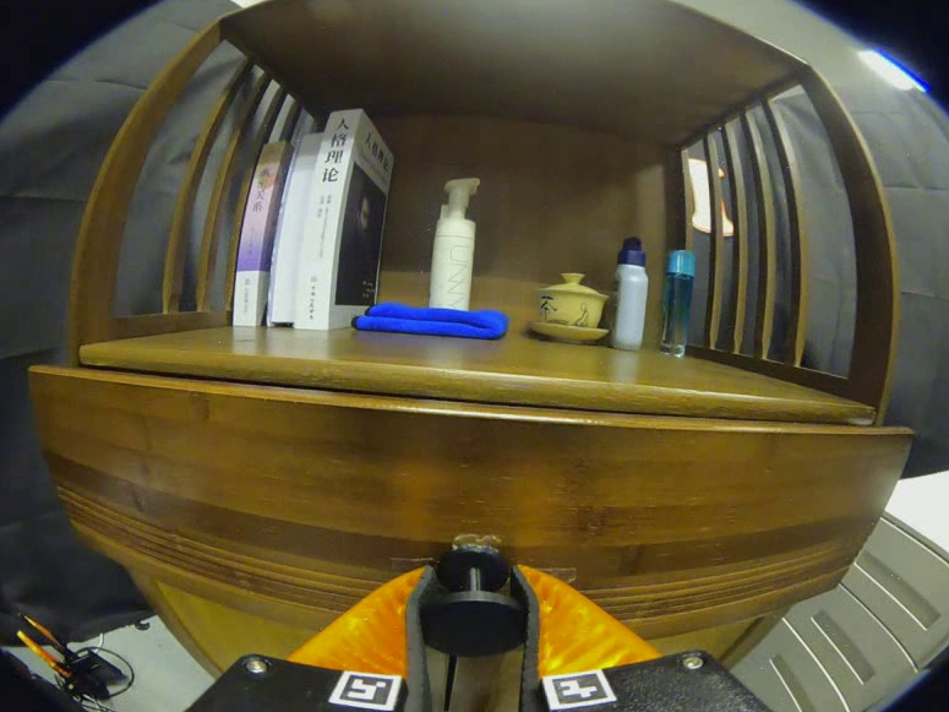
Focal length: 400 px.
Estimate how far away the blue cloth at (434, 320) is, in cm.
37.3
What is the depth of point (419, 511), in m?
0.15
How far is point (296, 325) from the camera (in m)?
0.34
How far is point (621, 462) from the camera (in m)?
0.14
